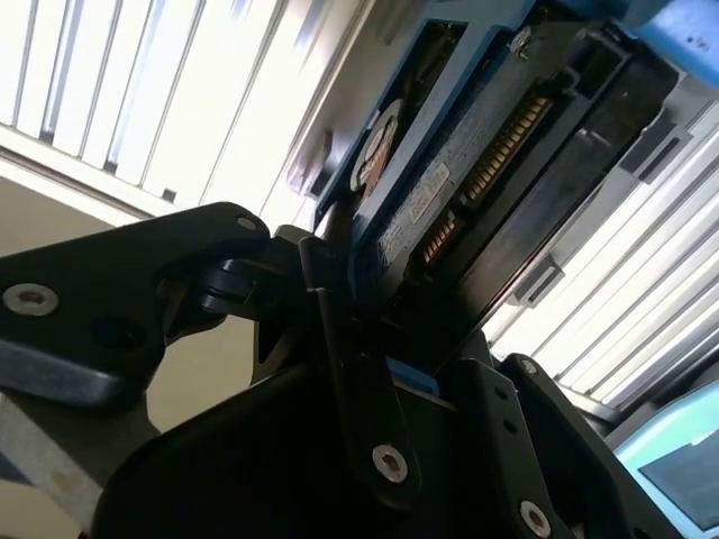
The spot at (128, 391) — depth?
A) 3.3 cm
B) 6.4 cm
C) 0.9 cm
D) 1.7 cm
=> B
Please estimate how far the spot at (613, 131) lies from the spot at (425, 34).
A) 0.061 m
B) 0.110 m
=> B
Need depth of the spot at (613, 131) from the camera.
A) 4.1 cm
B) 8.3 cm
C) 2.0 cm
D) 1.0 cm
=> B
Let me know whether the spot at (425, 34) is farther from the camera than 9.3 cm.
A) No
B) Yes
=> B
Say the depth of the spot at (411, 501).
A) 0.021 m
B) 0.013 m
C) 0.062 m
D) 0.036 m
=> C
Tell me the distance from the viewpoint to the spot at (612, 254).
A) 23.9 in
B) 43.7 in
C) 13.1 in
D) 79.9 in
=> C
